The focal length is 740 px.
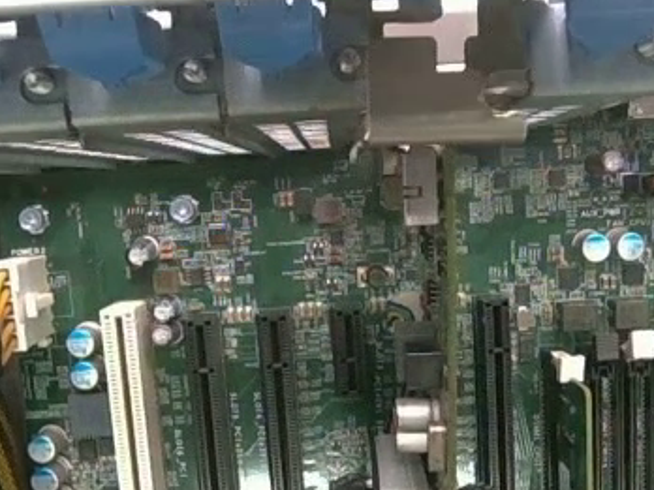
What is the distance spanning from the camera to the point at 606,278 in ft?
0.687

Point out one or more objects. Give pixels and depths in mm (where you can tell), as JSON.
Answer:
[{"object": "green motherboard", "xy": [239, 256], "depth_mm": 211}, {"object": "gpu", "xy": [406, 483]}]

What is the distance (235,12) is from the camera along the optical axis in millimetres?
86

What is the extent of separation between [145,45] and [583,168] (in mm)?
151

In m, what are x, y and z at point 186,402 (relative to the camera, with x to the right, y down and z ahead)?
(-0.040, 0.046, 0.213)

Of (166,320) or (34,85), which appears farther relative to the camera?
(166,320)

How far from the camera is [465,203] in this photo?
209 millimetres

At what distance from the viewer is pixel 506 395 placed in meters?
0.209

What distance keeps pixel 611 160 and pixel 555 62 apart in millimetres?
113

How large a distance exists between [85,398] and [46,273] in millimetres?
37

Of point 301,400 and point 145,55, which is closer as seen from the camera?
point 145,55

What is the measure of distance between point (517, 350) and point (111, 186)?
12.4 cm

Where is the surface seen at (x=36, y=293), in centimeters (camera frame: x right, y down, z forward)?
(-7.7, 1.3, 20.2)

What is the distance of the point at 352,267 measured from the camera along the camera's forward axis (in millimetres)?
211

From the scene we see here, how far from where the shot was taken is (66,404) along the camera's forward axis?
0.214 meters

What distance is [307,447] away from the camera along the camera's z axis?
21.4cm

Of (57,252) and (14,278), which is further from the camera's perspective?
(57,252)

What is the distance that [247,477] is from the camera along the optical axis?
0.705ft
